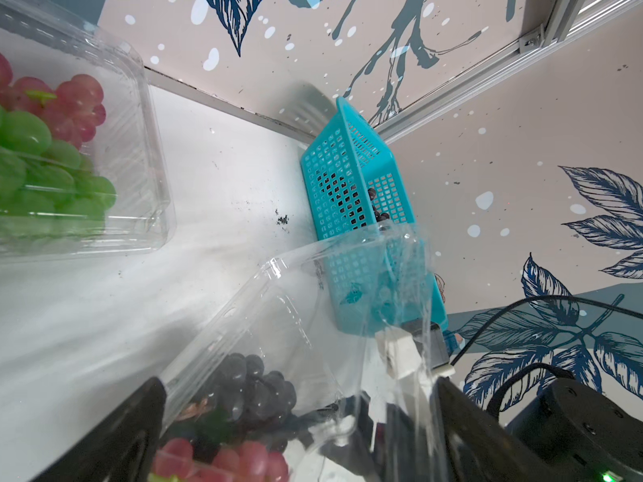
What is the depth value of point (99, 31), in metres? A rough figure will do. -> It's 0.23 metres away.
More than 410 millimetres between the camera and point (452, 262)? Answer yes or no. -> Yes.
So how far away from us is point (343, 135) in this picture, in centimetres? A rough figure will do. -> 39 centimetres or so.
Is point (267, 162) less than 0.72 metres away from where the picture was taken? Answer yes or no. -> Yes.
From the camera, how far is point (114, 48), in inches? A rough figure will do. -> Around 10 inches.
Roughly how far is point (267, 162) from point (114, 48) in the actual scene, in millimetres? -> About 199 millimetres, straight-line.
